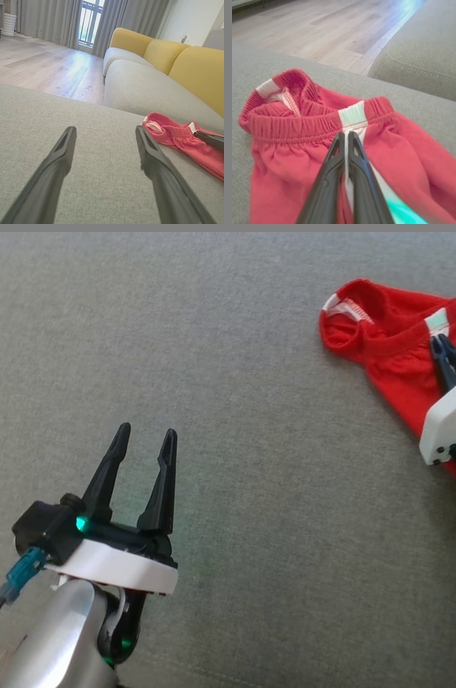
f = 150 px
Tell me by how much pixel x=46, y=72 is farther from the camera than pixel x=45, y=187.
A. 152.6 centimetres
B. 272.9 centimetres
A
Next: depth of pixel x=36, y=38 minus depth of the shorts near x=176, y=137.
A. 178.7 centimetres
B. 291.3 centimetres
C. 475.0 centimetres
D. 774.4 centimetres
B
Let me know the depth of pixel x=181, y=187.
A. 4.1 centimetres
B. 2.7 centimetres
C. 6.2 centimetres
C
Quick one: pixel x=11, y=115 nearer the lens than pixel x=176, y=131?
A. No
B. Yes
B
